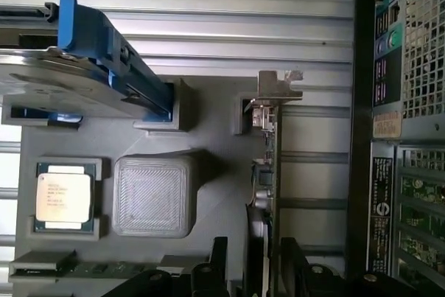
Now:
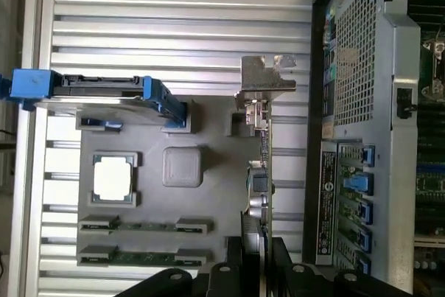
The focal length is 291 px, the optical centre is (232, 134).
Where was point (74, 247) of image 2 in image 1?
[8, 296]
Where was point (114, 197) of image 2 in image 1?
[67, 225]
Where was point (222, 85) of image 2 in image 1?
[227, 62]
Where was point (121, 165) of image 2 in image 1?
[78, 177]
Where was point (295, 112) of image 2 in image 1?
[331, 100]
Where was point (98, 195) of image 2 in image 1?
[42, 222]
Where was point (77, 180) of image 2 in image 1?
[16, 198]
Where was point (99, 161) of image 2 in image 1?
[46, 171]
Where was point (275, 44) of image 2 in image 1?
[301, 4]
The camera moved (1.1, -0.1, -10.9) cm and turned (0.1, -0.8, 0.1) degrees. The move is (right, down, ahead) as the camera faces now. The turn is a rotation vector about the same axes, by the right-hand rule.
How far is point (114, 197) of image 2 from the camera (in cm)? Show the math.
Same point in image 1: (67, 225)
Lens distortion: small
With the camera's turn undone = (67, 225) rotated by (-0.1, 0.8, -0.1) degrees = (72, 225)
Parallax in x = 72 - 114 = -42 px
Pixels from centre = 72 - 232 = -160 px
Depth = (focal length × move right - pixels from centre × move ahead) / parallax = (291 × 1.1 - (-160) × (-10.9)) / (-42) = (320.1 - 1744) / (-42) = -1423.9 / (-42) = 33.9 cm
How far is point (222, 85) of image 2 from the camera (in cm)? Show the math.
Same point in image 1: (227, 62)
Lens distortion: small
With the camera's turn undone = (227, 62) rotated by (-0.1, 0.8, -0.1) degrees = (231, 63)
Parallax in y = 63 - 85 = -22 px
Pixels from centre = 63 - 134 = -71 px
Depth = (focal length × move down - pixels from centre × move ahead) / parallax = (291 × (-0.1) - (-71) × (-10.9)) / (-22) = (-29.1 - 773.9) / (-22) = -803 / (-22) = 36.5 cm
